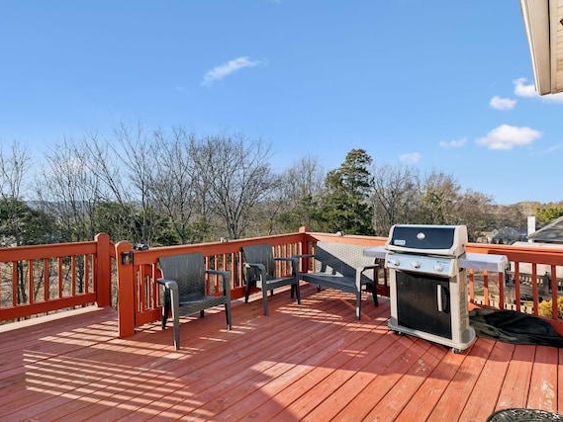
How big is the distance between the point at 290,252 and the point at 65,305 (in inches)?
127

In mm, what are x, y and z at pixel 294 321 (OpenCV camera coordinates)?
(159, 1324, 3532)

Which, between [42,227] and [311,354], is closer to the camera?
[311,354]

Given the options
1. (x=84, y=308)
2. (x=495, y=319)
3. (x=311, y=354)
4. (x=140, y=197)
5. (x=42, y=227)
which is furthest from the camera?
(x=140, y=197)

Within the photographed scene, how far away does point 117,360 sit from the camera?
269 cm

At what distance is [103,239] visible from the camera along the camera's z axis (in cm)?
409

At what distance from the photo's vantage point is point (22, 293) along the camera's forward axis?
34.2 feet

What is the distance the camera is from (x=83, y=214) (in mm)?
11702

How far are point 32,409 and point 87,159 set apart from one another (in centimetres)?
1160

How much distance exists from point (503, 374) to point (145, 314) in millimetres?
3514

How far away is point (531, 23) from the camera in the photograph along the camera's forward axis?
6.64 feet

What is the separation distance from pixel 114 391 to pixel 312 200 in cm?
1517

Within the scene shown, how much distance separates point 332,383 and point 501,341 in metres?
1.91

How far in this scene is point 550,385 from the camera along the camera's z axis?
6.89ft

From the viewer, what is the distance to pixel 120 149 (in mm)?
11858

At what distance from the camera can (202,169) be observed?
13.9m

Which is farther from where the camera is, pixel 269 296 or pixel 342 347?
pixel 269 296

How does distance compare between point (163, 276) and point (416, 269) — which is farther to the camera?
point (163, 276)

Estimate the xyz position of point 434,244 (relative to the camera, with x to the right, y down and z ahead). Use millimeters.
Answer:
(1390, 304, 2634)

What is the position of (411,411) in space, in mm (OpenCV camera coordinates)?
(830, 1282, 1864)

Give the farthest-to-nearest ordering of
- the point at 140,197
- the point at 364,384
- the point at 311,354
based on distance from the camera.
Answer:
the point at 140,197 > the point at 311,354 > the point at 364,384

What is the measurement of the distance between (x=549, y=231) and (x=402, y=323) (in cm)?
1442

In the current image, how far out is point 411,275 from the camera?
9.40 ft
